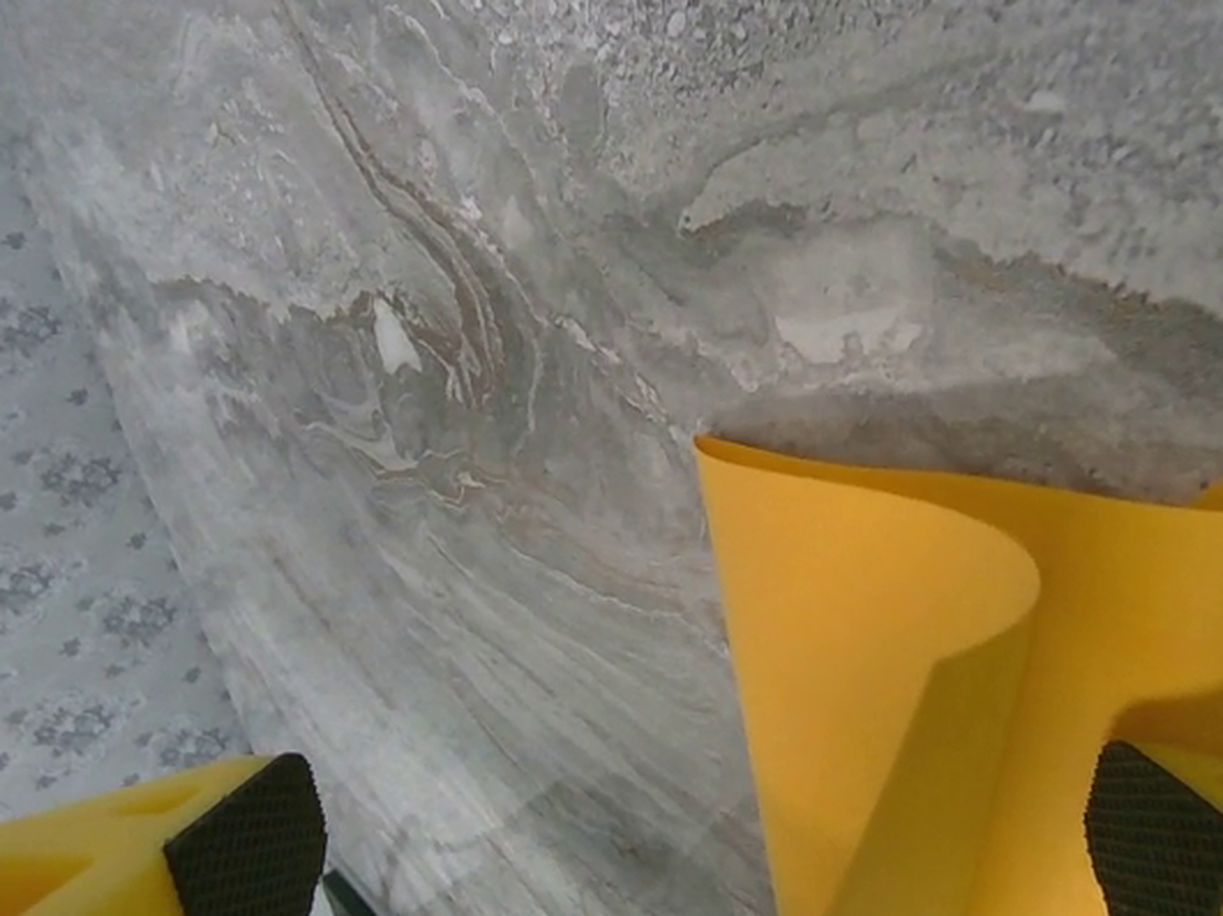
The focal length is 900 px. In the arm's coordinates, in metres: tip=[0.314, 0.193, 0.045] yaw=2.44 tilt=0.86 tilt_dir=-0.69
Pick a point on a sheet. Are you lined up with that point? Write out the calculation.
Sheet: at (947, 661)
Where the gripper would land if lowered straight down: (881, 670)
Gap right in the image ≈ 0.008 m
Gap up in the image ≈ 0.006 m
Image right, in the arm's axes = (cos(yaw), sin(yaw)) = (cos(2.44), sin(2.44)) = (-0.764, 0.645)
Image up, in the arm's axes = (-sin(yaw), cos(yaw)) = (-0.645, -0.764)
Move = gap right × image right + gap up × image up = 0.008 × (-0.764, 0.645) + 0.006 × (-0.645, -0.764) = (-0.010, 0.001) m
Target = tip + move = (0.314, 0.193) + (-0.010, 0.001) = (0.304, 0.194) m
Length of the move = √((-0.010)² + 0.001²) = 0.010 m
Lined up (within 0.02 m)? 0.010 < 0.02, so yes
